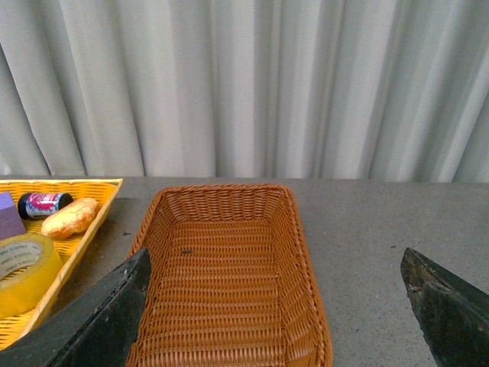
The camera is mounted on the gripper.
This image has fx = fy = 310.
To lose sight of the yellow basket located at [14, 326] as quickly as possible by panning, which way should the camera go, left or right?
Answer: right
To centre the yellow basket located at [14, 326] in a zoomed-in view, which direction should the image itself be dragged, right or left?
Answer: right
